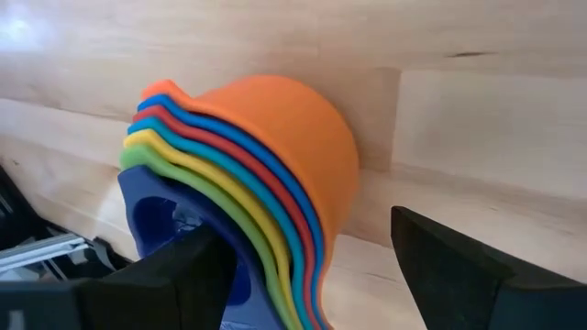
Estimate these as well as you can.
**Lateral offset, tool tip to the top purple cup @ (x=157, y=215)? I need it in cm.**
5.7 cm left

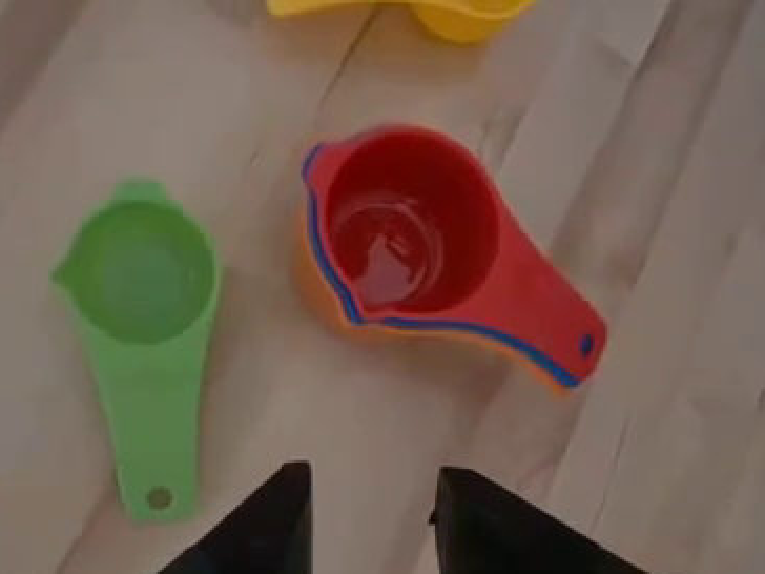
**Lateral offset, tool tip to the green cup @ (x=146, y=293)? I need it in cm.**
8.3 cm left

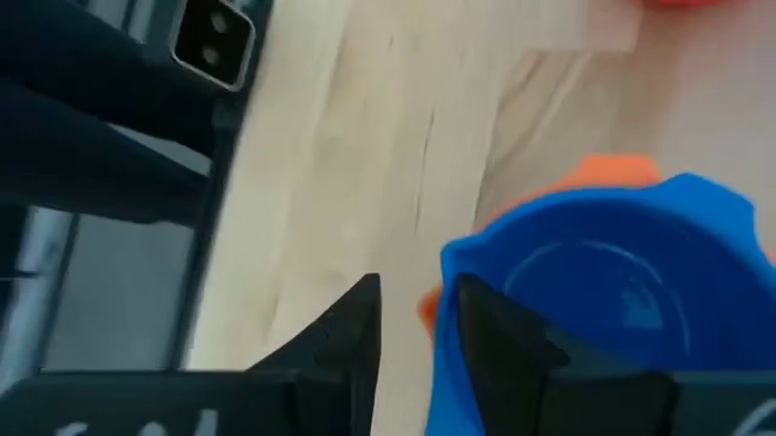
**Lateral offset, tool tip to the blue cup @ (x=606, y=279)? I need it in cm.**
6.1 cm right

